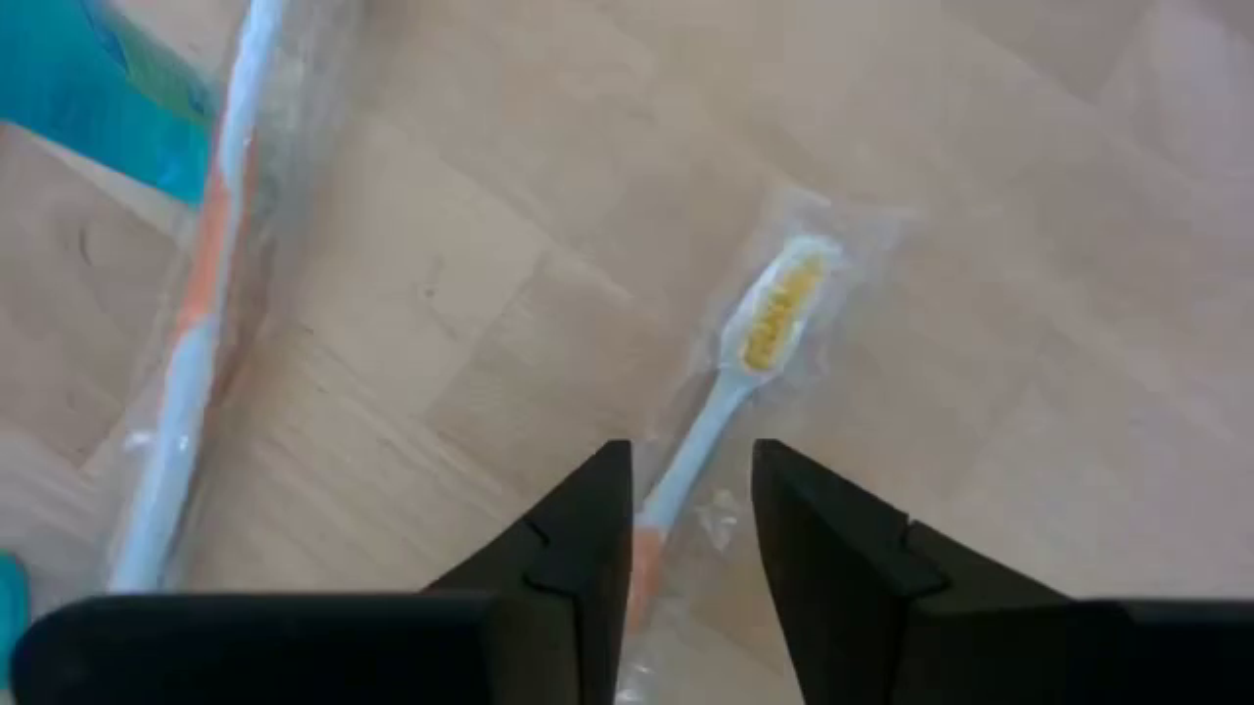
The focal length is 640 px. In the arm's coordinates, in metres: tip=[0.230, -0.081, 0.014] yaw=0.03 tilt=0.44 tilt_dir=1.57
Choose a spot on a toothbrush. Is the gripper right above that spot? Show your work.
Toothbrush: pixel (759, 339)
Where the gripper would land: (679, 455)
Gap right in the image ≈ 0.017 m
Gap up in the image ≈ 0.025 m
Image right, in the arm's axes = (cos(yaw), sin(yaw)) = (cos(0.03), sin(0.03)) = (1.000, 0.030)
Image up, in the arm's axes = (-sin(yaw), cos(yaw)) = (-0.030, 1.000)
Move = gap right × image right + gap up × image up = 0.017 × (1.000, 0.030) + 0.025 × (-0.030, 1.000) = (0.016, 0.026) m
New position = tip + move = (0.230, -0.081) + (0.016, 0.026) = (0.246, -0.055) m
Length of the move = √(0.016² + 0.026²) = 0.031 m
Lined up (within 0.02 m)? 0.031 ≥ 0.02, so no
